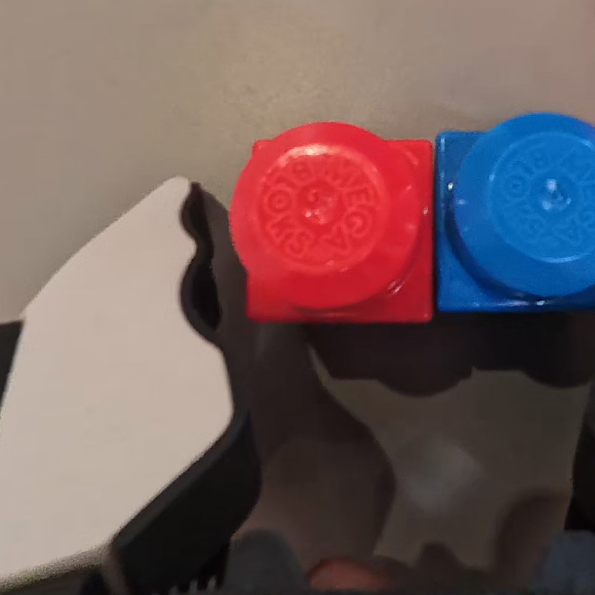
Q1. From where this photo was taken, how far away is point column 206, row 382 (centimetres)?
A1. About 8 cm.

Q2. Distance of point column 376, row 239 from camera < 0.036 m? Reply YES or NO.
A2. NO.

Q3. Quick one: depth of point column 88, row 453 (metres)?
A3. About 0.08 m.

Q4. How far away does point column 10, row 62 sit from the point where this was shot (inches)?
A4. About 6 in.

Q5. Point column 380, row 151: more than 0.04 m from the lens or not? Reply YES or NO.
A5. YES.

